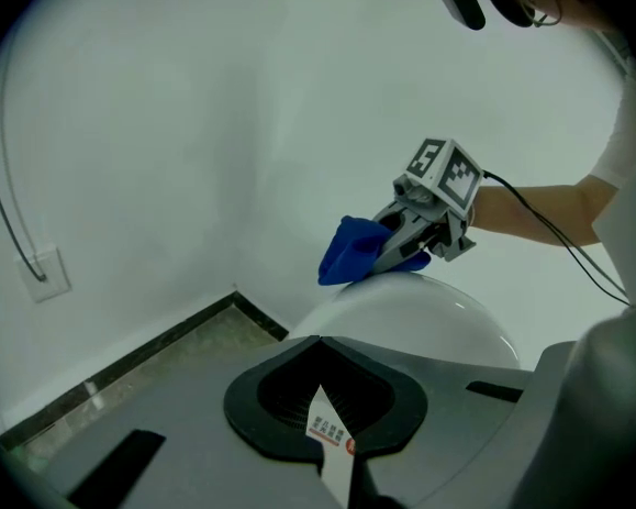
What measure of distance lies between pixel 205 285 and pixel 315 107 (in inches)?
28.80

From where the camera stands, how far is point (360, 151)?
17.08 inches

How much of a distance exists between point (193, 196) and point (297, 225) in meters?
0.325

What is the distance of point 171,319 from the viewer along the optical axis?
428mm

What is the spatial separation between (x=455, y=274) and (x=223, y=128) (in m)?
0.782

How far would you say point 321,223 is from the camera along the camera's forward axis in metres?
0.527

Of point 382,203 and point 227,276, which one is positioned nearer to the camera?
point 382,203

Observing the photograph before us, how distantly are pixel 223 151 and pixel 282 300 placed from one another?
562 mm

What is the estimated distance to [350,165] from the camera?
1.486ft

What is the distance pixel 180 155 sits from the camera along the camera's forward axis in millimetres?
269

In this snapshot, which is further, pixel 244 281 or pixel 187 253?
pixel 244 281

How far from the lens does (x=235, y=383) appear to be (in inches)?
2.10

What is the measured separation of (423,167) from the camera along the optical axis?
6.49 inches

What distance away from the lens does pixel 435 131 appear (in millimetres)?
350

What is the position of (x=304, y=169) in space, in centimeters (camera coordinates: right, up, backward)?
(-4.2, 27.4, -49.9)

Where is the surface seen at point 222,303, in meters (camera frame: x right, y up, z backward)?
(-0.442, -0.229, -0.684)

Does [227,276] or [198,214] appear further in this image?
[227,276]

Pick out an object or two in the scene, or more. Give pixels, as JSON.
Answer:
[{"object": "sticker", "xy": [333, 439]}, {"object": "wall socket", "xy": [43, 274]}]
